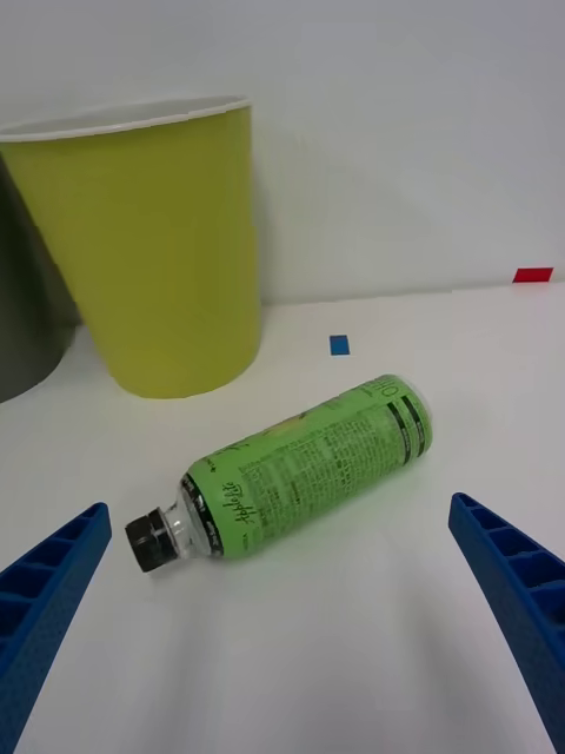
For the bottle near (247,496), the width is 6 centimetres.
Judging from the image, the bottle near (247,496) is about 20 centimetres long.
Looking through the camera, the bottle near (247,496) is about 26 centimetres away.
